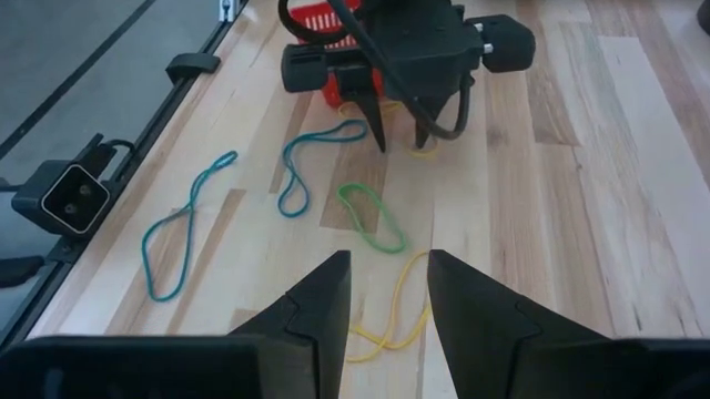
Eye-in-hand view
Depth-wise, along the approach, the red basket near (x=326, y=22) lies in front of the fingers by 34.0 centimeters.
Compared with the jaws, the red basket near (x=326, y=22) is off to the left.
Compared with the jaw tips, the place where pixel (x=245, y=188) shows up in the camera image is higher.
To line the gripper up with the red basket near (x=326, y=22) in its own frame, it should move 4.5 centimeters to the left and 10.2 centimeters up.
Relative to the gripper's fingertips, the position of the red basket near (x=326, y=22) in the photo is higher.
